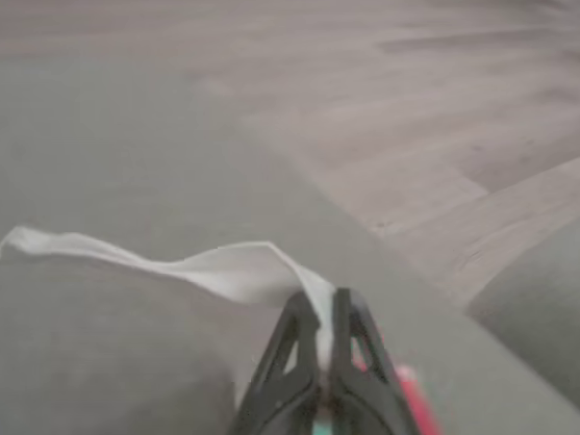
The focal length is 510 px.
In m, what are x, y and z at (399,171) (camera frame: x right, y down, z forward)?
(0.244, -0.102, 1.146)

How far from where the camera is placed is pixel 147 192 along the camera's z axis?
33.5 cm

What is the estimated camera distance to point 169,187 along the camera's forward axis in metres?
0.345

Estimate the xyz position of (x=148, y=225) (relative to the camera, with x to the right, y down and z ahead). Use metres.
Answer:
(-0.083, 0.005, 0.308)

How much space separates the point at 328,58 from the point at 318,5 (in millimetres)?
448

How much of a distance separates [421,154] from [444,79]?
20.04 inches

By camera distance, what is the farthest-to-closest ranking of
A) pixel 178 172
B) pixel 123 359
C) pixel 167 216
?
1. pixel 178 172
2. pixel 167 216
3. pixel 123 359

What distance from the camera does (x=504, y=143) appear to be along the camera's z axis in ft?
4.470

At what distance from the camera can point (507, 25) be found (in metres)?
2.230

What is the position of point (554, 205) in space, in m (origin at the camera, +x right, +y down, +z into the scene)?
(0.614, -0.028, 1.165)

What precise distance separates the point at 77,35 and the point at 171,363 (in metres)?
1.305

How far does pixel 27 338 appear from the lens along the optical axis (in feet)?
0.758

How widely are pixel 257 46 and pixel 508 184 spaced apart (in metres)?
0.790

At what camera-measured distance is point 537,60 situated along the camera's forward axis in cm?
195.9

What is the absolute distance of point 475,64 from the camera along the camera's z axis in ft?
5.815

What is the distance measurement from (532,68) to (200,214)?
188.7cm

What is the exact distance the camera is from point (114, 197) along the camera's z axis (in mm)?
324

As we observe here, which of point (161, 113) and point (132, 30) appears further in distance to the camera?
point (132, 30)

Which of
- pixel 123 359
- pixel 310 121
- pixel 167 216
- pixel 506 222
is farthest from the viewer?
pixel 310 121

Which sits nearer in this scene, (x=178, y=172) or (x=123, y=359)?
(x=123, y=359)

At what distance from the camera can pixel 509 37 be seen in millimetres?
2092

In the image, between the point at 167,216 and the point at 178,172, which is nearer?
the point at 167,216

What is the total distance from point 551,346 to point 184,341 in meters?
0.329
